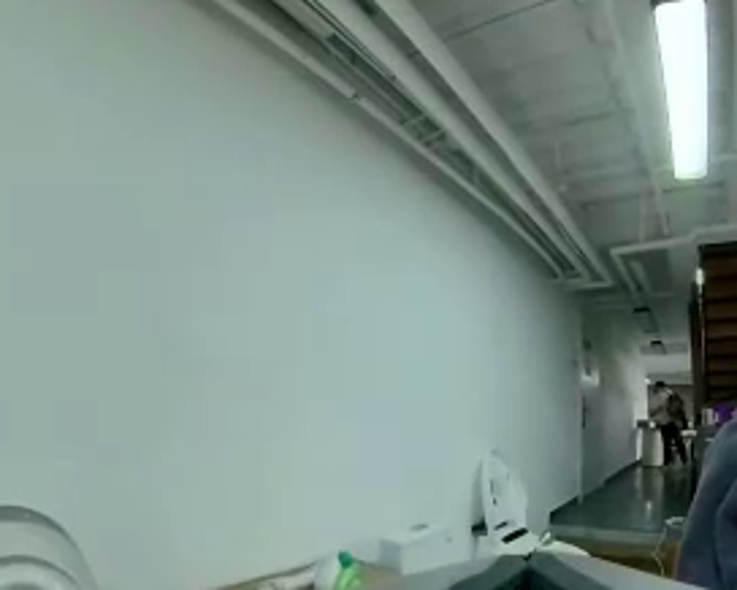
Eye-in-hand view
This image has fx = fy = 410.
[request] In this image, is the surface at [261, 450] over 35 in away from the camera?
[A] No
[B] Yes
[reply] B
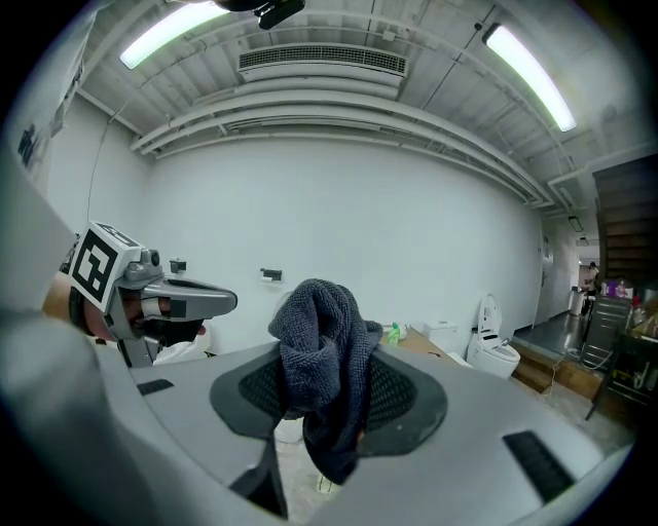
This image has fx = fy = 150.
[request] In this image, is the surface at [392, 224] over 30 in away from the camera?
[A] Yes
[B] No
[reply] A
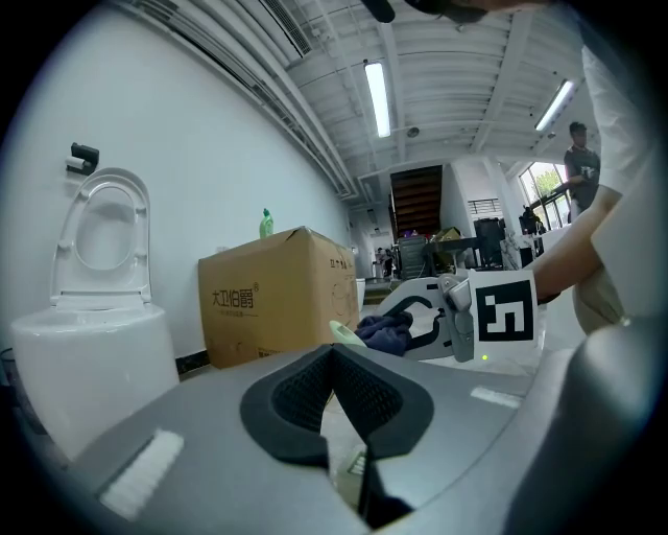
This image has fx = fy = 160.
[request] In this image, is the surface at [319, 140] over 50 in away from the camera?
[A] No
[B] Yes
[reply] B
